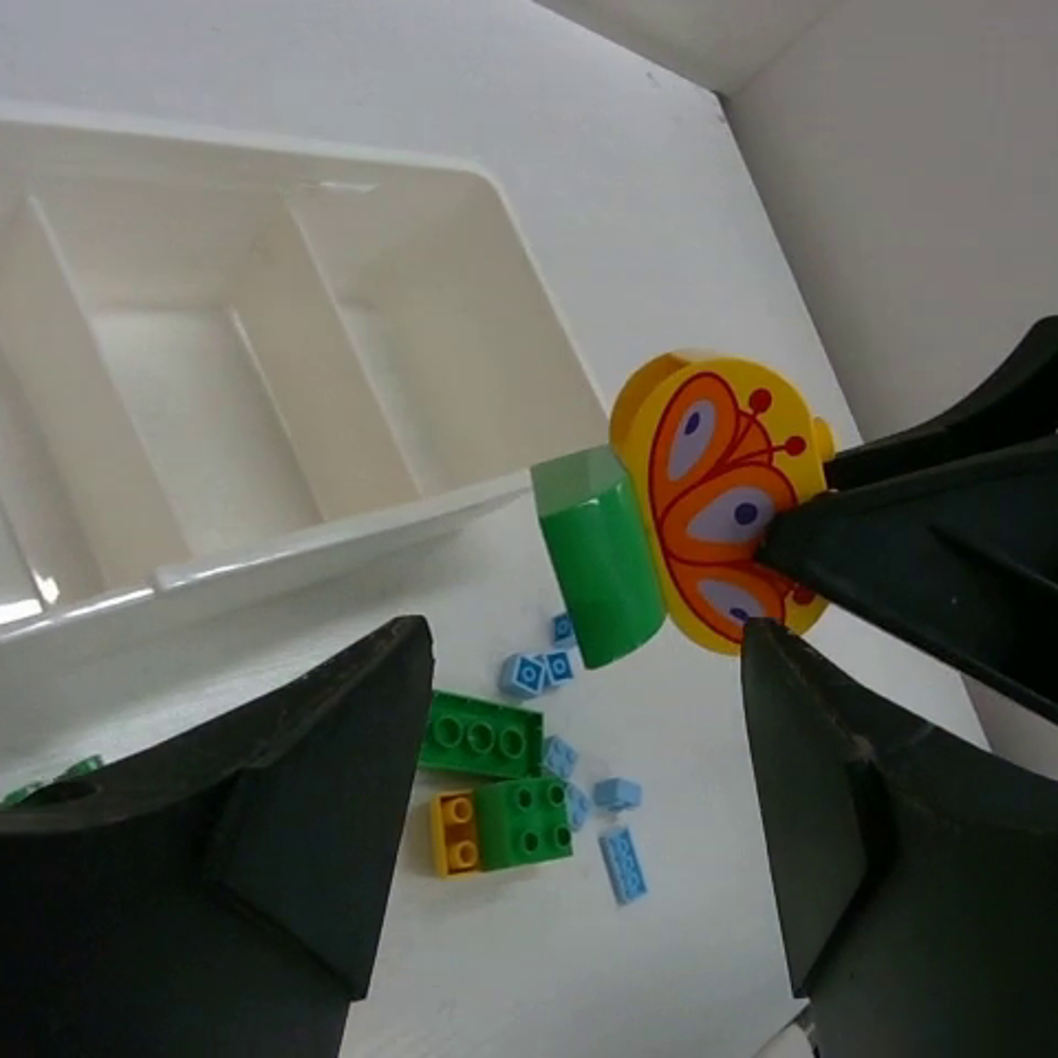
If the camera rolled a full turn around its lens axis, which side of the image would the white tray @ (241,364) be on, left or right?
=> left
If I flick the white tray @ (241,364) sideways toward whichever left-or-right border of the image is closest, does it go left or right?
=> left
